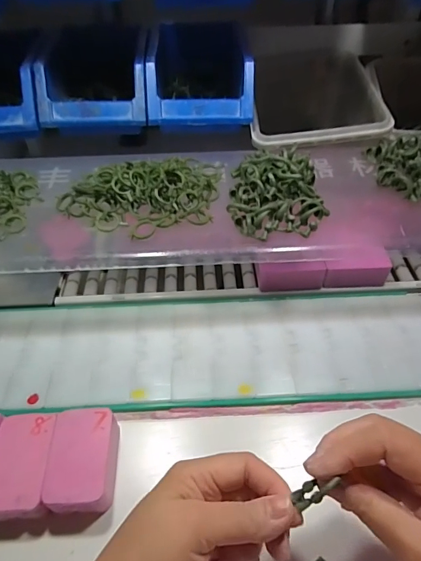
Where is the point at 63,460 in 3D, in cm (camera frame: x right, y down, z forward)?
(-11.1, 13.6, 29.4)

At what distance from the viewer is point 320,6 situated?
1.722ft

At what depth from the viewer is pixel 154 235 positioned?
363 millimetres

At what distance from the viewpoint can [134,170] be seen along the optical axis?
15.01 inches

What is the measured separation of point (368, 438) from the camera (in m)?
0.211

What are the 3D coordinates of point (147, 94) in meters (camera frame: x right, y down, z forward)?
(-0.070, -0.210, 0.439)

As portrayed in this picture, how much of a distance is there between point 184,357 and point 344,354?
156 mm

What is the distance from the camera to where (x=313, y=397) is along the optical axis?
1.169 ft

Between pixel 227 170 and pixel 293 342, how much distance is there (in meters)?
0.198

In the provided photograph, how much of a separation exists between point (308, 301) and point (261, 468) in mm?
222

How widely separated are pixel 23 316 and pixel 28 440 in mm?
155

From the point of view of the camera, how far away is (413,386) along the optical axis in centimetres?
35.8

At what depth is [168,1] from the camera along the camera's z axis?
0.505m

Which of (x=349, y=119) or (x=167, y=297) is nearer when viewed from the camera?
(x=167, y=297)

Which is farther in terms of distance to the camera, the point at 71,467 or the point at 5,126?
the point at 5,126

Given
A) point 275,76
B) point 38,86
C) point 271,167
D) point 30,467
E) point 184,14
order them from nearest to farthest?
point 30,467
point 271,167
point 38,86
point 184,14
point 275,76

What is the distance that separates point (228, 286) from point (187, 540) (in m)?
0.289

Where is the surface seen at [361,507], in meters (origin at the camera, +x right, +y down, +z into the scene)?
(0.081, 0.123, 0.211)

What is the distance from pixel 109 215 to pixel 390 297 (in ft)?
1.024

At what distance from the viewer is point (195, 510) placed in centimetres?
21.3

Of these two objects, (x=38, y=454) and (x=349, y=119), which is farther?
(x=349, y=119)

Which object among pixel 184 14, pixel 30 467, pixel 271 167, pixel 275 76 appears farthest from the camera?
pixel 275 76

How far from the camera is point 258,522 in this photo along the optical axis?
0.704 ft
